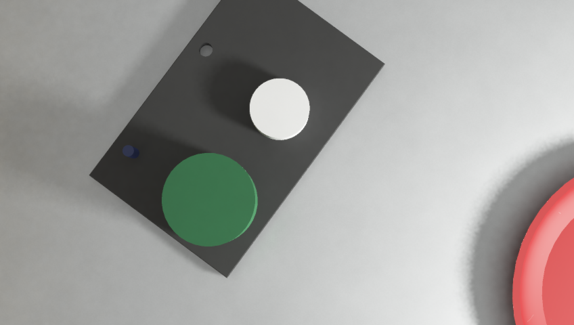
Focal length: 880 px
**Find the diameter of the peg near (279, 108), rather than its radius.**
About 3.4 centimetres

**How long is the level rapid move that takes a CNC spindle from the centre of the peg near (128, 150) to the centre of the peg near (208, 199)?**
About 5.4 centimetres

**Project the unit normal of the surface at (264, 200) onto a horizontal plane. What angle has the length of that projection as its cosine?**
About 90°

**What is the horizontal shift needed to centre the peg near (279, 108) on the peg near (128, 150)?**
About 8.7 centimetres

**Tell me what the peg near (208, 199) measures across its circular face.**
About 4.9 centimetres

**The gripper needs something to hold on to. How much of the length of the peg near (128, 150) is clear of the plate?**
About 1.8 centimetres

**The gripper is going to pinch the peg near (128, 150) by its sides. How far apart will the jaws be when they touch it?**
About 0.6 centimetres

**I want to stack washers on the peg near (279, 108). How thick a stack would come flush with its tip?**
About 1.3 centimetres

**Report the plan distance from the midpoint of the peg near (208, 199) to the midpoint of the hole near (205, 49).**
About 8.7 centimetres

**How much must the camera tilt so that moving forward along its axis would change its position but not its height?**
About 87°

